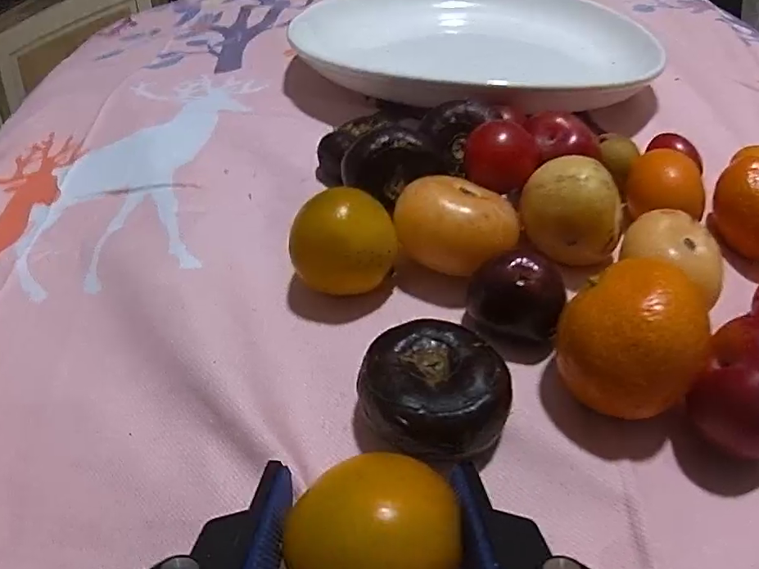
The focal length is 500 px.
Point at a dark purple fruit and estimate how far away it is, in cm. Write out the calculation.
Pixel: (432, 383)
Opposite edges: (361, 368), (509, 411)
Span in the image = √((509 - 361)² + (411 - 368)²) = 154 px
True span ≈ 4.1 cm
Depth = focal length × true span / span in the image = 500 × 4.1 / 154 = 13.3 cm
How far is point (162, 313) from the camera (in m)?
0.177
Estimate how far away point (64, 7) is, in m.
0.971
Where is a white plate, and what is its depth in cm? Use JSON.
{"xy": [423, 43], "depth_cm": 32.0}
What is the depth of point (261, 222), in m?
0.209
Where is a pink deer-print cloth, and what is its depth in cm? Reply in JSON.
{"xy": [91, 361], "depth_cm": 16.8}
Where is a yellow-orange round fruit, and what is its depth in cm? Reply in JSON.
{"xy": [373, 538], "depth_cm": 9.4}
